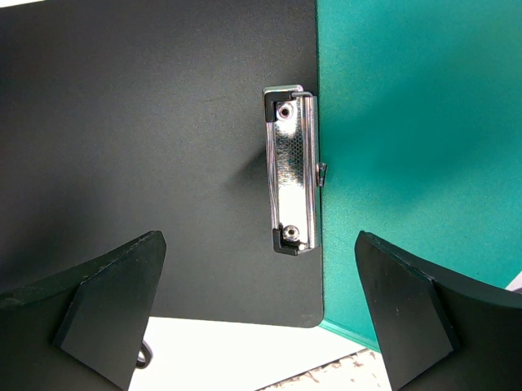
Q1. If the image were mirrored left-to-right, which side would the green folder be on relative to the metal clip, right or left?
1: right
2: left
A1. 2: left

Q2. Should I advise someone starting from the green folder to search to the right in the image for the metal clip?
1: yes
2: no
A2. 2: no

